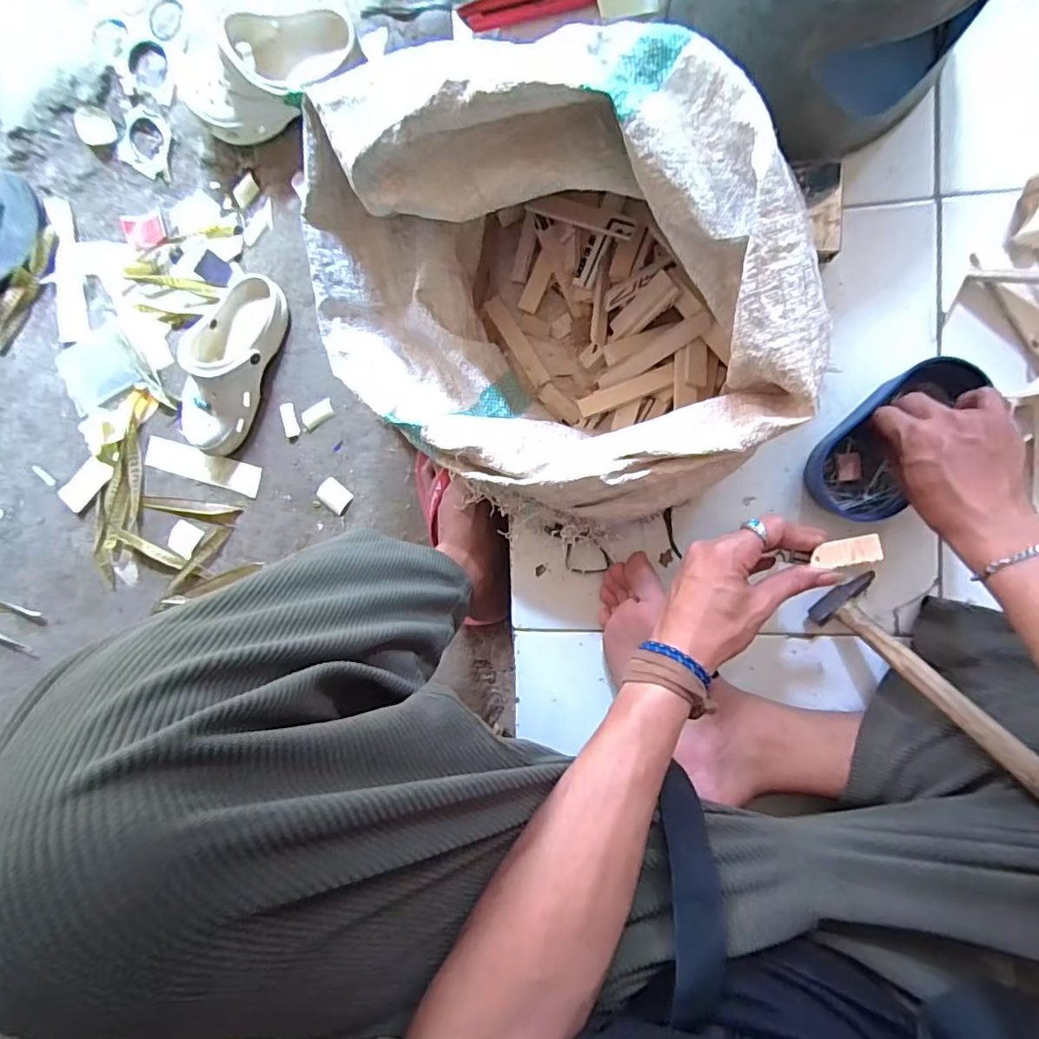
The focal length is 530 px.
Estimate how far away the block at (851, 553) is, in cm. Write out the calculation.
Edges: (809, 561), (881, 547)
Physical size ≈ 5.5 cm
Size in pixels = √((881 − 809)² + (561 − 547)²) = 73 px
Distance from the camera = focal length × physical size ÷ size in pixels = 530 × 5.5 ÷ 73 = 39.9 cm
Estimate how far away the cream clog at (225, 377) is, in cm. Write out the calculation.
Edges: (257, 274), (191, 446)
Physical size ≈ 24.8 cm
Size in pixels = √((257 − 191)² + (446 − 274)²) = 184 px
Distance from the camera = focal length × physical size ÷ size in pixels = 530 × 24.8 ÷ 184 = 71.4 cm
